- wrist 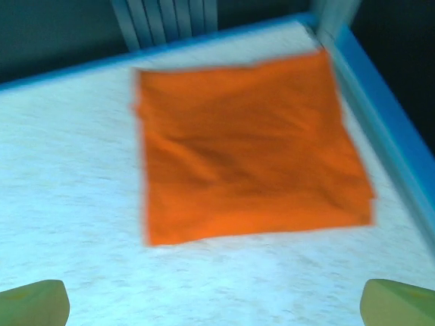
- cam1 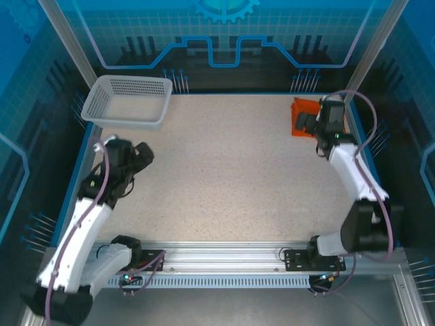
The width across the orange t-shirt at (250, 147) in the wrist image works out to two hundred twenty-four millimetres.
